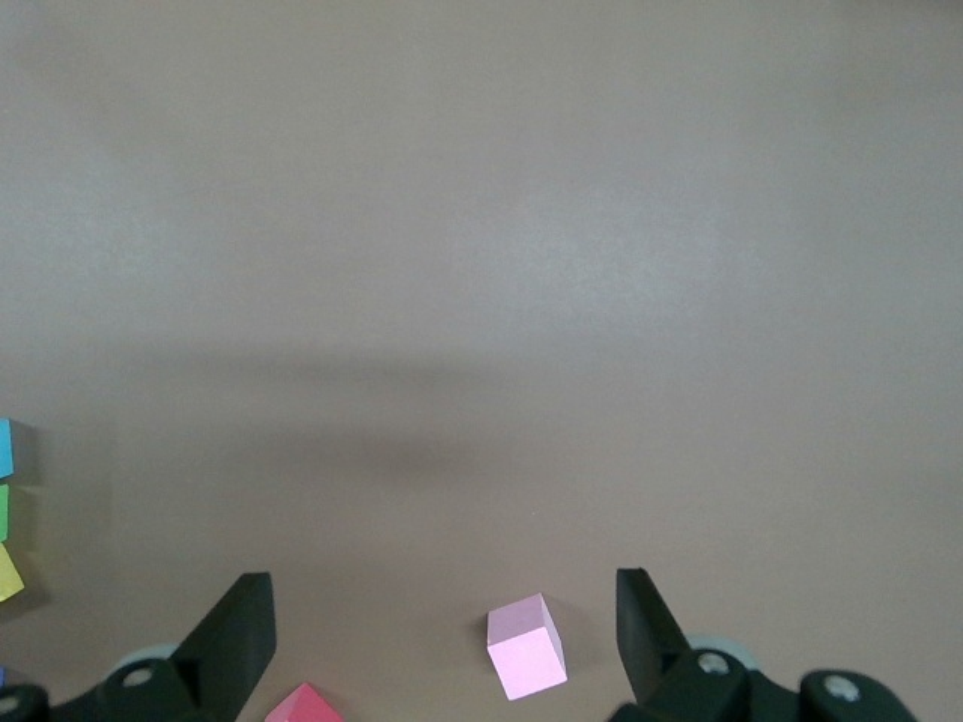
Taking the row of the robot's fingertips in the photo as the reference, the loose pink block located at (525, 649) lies below it.
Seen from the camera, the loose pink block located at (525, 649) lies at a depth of 54.6 cm.
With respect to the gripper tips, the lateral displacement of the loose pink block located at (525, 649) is 5.3 cm right.
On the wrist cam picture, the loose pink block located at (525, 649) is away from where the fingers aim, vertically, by 25.2 cm down.
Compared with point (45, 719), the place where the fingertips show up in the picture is higher.
